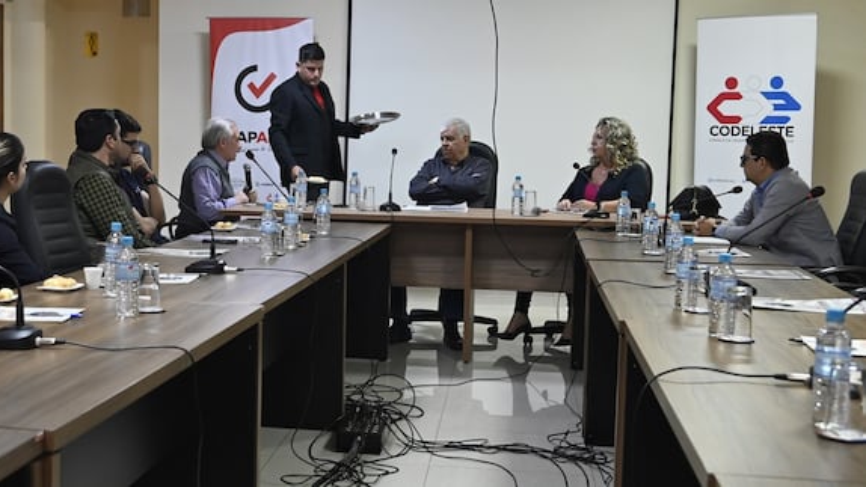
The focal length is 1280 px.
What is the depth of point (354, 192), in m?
6.945
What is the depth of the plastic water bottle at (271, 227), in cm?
468.4
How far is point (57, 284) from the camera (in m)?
3.533
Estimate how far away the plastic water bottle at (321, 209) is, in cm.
575.4
